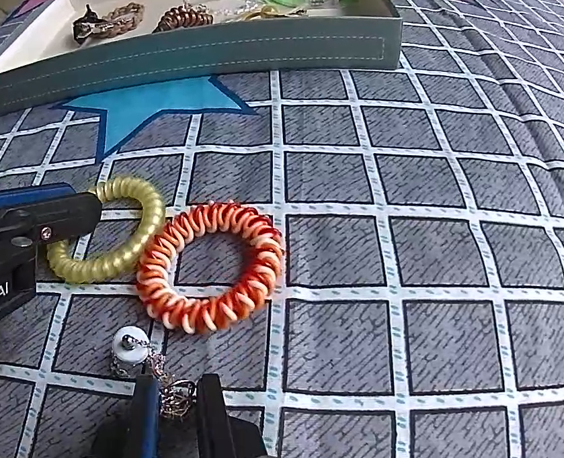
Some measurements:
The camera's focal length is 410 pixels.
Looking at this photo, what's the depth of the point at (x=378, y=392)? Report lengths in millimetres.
125

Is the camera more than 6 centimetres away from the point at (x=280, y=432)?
Yes

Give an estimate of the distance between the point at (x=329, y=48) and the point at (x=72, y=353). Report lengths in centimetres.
21.1

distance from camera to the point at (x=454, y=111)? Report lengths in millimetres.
216

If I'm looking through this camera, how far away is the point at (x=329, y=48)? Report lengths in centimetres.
23.0

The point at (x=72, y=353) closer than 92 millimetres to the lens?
No

